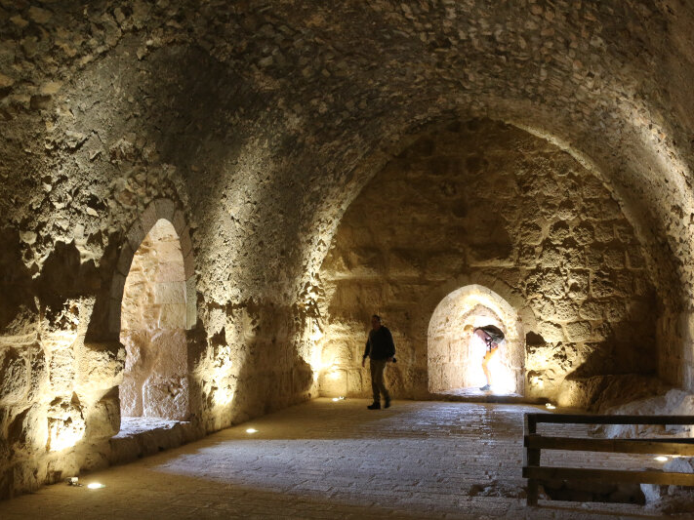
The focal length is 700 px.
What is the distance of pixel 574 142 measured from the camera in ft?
26.4

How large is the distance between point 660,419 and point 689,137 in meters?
1.95

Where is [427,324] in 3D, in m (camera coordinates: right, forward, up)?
(1.03, 9.01, -0.83)

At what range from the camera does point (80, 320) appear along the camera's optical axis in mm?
4803

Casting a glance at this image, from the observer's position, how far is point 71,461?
15.6 ft

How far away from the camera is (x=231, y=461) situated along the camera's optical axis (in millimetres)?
5296

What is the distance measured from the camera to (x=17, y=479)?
169 inches

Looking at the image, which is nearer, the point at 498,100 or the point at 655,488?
the point at 655,488

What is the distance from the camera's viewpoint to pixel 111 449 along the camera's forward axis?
16.9 feet

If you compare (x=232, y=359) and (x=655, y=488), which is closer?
(x=655, y=488)

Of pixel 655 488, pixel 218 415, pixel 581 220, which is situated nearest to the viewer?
pixel 655 488

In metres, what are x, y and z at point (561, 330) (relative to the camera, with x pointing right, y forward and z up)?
(2.63, 8.54, -0.86)

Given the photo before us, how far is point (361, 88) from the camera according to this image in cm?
682

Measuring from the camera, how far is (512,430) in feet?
21.7

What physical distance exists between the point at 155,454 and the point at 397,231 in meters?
4.58

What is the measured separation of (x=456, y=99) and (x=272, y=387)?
3883mm

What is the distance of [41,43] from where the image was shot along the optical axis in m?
3.91

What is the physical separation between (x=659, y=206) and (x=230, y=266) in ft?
14.2

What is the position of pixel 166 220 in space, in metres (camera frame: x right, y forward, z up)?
(-1.48, 5.78, 0.33)

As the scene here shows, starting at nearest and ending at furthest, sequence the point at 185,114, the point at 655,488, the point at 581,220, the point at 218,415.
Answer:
the point at 655,488 → the point at 185,114 → the point at 218,415 → the point at 581,220

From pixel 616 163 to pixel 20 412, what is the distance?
6156 millimetres

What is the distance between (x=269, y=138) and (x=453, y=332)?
4.50 meters
